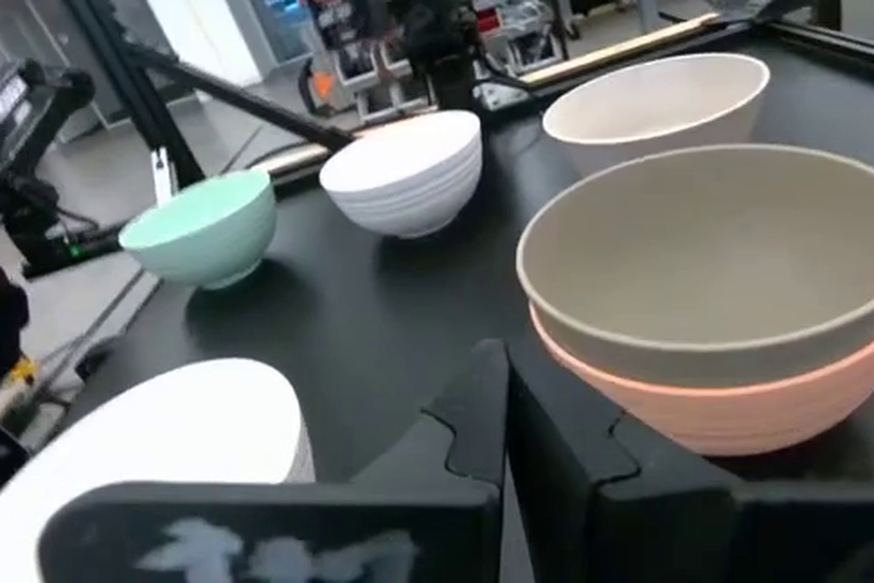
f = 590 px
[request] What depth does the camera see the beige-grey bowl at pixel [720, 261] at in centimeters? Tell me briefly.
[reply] Close to 29.3cm.
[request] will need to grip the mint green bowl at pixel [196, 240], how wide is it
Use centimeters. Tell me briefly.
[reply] 12.5cm
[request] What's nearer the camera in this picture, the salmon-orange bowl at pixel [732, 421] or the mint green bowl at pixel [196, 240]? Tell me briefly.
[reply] The salmon-orange bowl, I think.
